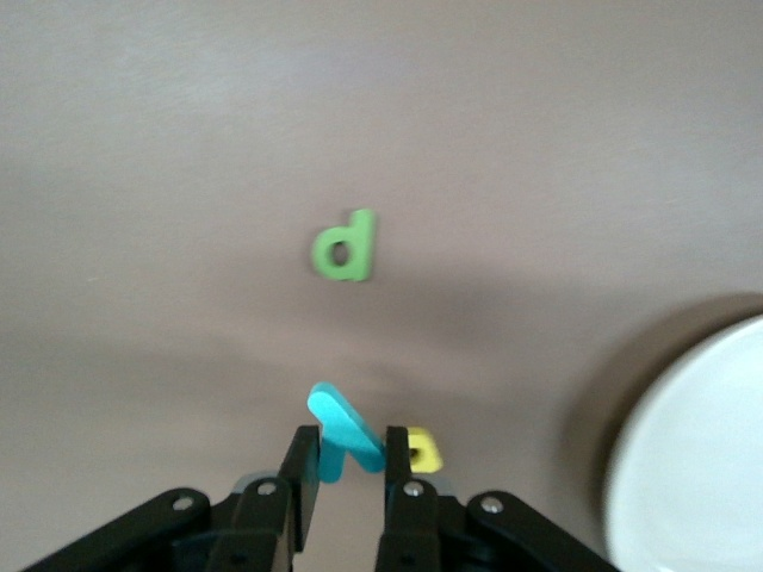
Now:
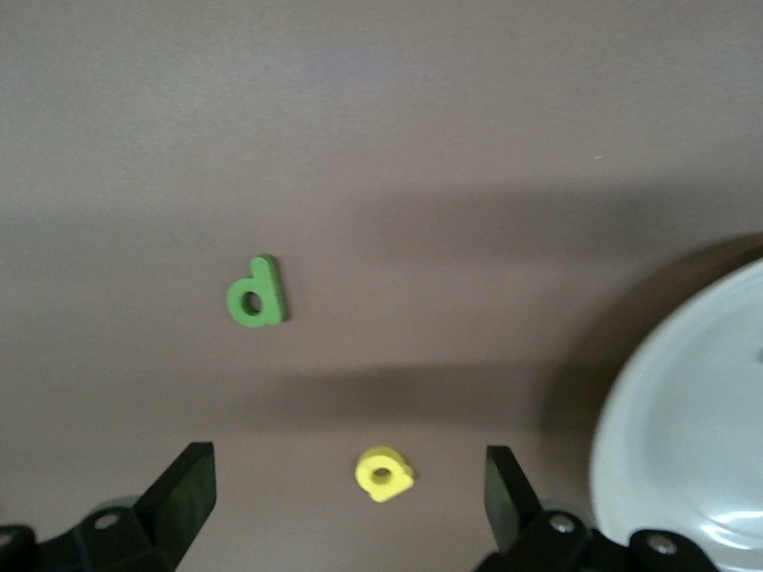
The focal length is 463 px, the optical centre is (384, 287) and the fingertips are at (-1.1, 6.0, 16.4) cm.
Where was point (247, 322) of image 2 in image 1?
[326, 273]
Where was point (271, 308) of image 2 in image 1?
[358, 264]
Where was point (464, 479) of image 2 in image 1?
[483, 480]
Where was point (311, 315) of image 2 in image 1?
[392, 281]
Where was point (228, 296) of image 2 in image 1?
[316, 241]
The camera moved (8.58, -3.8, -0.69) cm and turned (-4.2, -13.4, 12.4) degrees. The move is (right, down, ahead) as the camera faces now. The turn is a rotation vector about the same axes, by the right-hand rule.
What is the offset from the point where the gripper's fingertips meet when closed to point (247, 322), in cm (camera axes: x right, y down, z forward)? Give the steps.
Same point in image 1: (326, 273)
Lens distortion: small
With the camera's turn undone = (326, 273) rotated by (4.2, 13.4, -12.4) degrees = (429, 240)
Shift in x = 429 - 247 = 182 px
Pixels from centre = 429 - 384 = 45 px
Depth = (focal length × move right - pixels from centre × move ahead) / shift = (463 × 8.58 - 45 × (-0.69)) / 182 = (3972.54 - (-31.05)) / 182 = 4003.59 / 182 = 22.0 cm
Right of the camera = (x - centre x) × depth / focal length = (247 - 384) × 22.0 / 463 = -6.5 cm
Down from the camera = (y - centre y) × depth / focal length = (322 - 287) × 22.0 / 463 = 1.7 cm
Offset = (right, down, depth) - fingertips = (-6.5, 1.7, 22.0) - (-1.1, 6.0, 16.4) = (-5.4, -4.3, 5.6) cm
Between the fingers? no
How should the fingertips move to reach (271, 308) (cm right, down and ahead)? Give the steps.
Same point in image 1: (358, 264)
Lens distortion: small
With the camera's turn undone = (358, 264) rotated by (4.2, 13.4, -12.4) degrees = (458, 224)
Shift in x = 458 - 271 = 187 px
Pixels from centre = 458 - 384 = 74 px
Depth = (focal length × move right - pixels from centre × move ahead) / shift = (463 × 8.58 - 74 × (-0.69)) / 187 = (3972.54 - (-51.06)) / 187 = 4023.6 / 187 = 21.5 cm
Right of the camera = (x - centre x) × depth / focal length = (271 - 384) × 21.5 / 463 = -5.2 cm
Down from the camera = (y - centre y) × depth / focal length = (308 - 287) × 21.5 / 463 = 1.0 cm
Offset = (right, down, depth) - fingertips = (-5.2, 1.0, 21.5) - (-1.1, 6.0, 16.4) = (-4.1, -5.0, 5.1) cm
Between the fingers? no
